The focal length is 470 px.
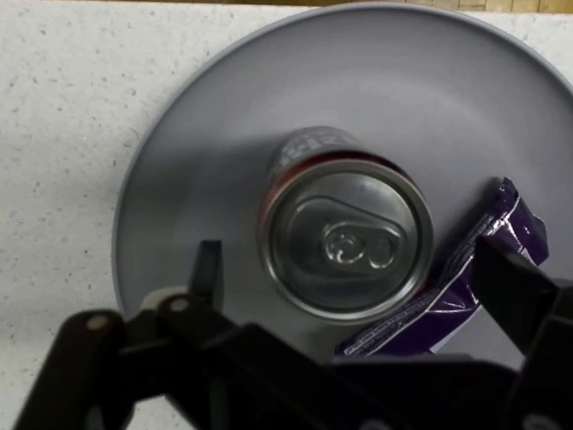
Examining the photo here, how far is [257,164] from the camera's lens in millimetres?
243

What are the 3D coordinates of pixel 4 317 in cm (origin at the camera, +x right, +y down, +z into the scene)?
(-16.7, 6.0, 26.7)

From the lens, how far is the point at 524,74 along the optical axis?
0.227 m

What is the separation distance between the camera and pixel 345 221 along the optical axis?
145 mm

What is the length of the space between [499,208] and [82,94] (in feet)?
0.719

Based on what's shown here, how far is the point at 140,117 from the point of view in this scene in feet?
0.775

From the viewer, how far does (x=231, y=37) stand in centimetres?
22.6

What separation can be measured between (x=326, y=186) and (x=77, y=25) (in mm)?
162

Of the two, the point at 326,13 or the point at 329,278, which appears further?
the point at 326,13

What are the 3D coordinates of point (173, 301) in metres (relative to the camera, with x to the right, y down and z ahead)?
(-0.028, 0.021, 0.113)

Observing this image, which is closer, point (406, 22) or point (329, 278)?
point (329, 278)

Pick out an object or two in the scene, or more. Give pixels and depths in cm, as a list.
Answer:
- linkages [556, 363]: 8.6 cm

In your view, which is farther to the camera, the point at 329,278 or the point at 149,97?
the point at 149,97

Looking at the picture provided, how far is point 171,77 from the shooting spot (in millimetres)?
231

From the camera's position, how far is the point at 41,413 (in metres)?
0.078

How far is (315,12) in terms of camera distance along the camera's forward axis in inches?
8.27

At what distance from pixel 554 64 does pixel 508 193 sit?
0.068m

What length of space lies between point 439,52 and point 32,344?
0.278 meters
